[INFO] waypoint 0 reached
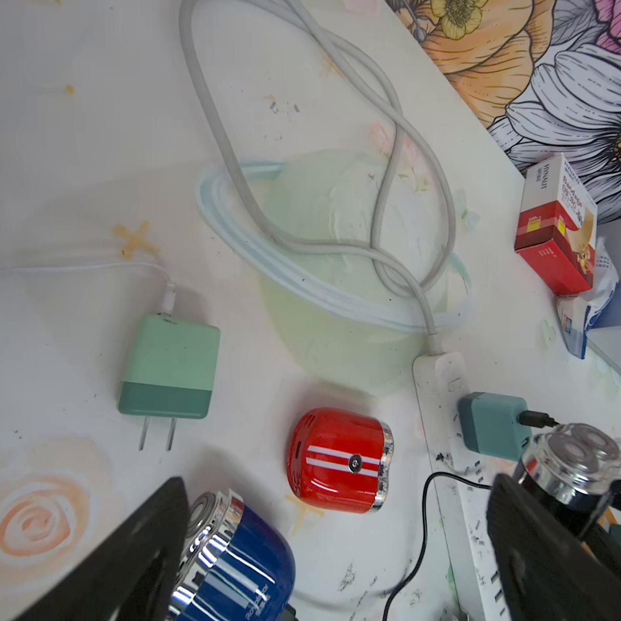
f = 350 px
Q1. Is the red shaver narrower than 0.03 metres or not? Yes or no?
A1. No.

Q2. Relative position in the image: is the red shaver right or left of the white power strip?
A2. Left.

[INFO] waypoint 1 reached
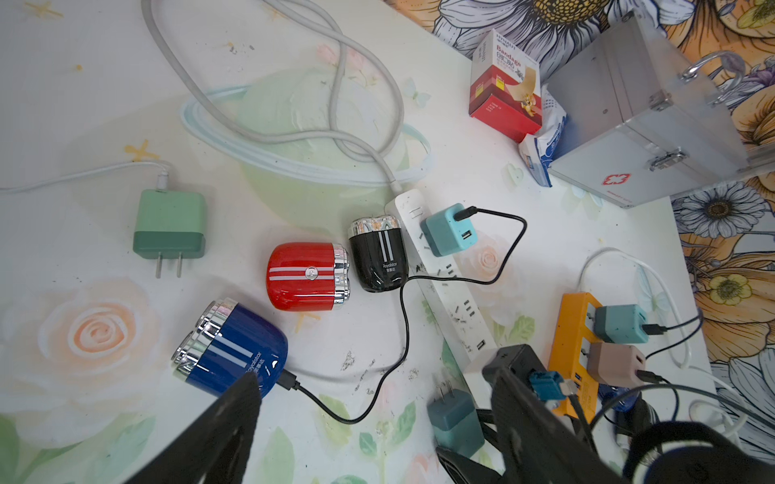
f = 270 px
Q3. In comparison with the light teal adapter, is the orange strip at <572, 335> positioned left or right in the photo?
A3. Right.

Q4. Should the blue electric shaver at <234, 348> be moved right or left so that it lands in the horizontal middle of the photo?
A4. Right.

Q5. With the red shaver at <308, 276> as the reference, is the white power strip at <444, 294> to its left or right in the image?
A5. Right.

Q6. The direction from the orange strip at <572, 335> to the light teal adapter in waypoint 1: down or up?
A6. Up.

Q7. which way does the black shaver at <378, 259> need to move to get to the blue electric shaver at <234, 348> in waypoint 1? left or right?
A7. Left.

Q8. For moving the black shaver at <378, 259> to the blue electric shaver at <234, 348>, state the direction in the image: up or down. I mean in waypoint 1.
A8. Down.

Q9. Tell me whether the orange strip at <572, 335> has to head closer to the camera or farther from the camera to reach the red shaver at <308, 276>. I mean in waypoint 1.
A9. Closer.

